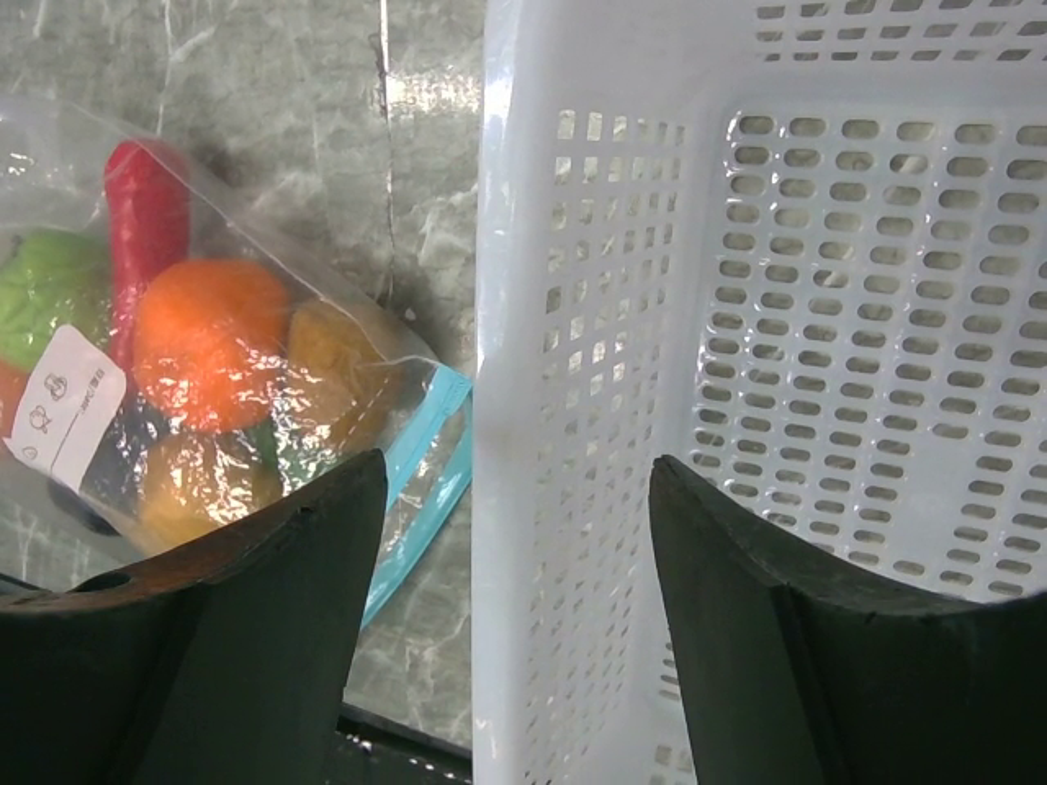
Would you say the food seen at column 213, row 314 is wider than 0.99 inches? (Y/N) Answer: Y
How far apart, point to point, are the red chili seen at column 148, row 172 and the food seen at column 213, row 314? Answer: about 2.9 inches
